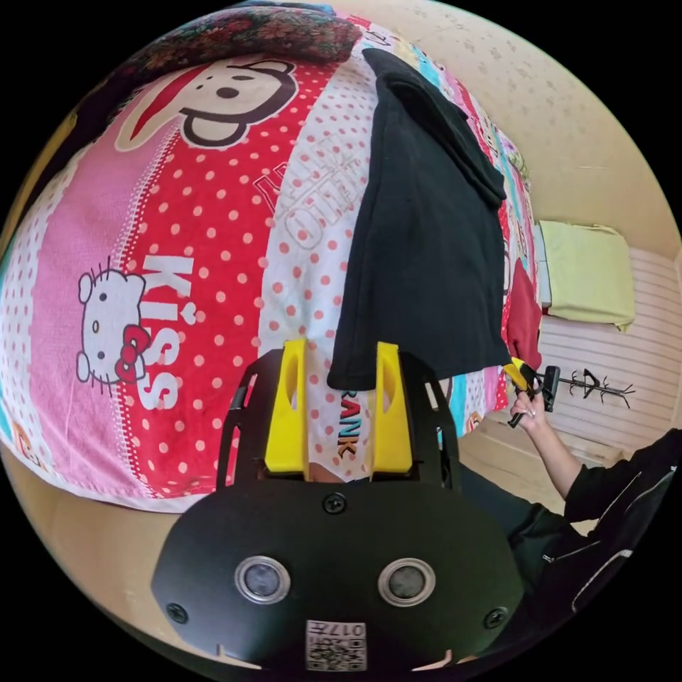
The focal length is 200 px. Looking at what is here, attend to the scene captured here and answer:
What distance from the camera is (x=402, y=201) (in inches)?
7.77

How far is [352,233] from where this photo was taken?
17.3 centimetres

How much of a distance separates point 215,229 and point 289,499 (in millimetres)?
171

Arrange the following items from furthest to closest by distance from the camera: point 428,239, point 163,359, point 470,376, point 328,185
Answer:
1. point 470,376
2. point 428,239
3. point 328,185
4. point 163,359

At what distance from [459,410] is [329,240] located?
1.095 feet

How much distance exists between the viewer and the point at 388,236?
19.5 centimetres

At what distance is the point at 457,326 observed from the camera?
0.28m

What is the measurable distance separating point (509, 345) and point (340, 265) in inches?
24.01

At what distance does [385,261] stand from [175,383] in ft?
0.72

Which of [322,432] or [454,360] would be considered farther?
[454,360]

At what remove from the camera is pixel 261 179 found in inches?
4.86

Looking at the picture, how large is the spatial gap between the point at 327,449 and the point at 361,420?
46mm

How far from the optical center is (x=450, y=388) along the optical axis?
29.1cm

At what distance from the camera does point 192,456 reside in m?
0.12

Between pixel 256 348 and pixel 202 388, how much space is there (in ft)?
0.17

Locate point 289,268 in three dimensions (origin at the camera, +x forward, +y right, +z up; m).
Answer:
(0.150, -0.043, 0.064)

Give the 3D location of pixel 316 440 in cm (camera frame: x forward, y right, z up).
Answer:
(17.4, -2.5, -8.6)

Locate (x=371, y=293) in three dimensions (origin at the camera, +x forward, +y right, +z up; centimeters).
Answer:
(19.1, 2.8, 5.5)

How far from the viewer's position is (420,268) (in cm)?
22.7

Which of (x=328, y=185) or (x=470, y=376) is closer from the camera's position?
(x=328, y=185)

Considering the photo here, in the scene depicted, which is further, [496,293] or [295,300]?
[496,293]

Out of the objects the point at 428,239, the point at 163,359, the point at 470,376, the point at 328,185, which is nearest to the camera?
the point at 163,359

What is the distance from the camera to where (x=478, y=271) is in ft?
1.05
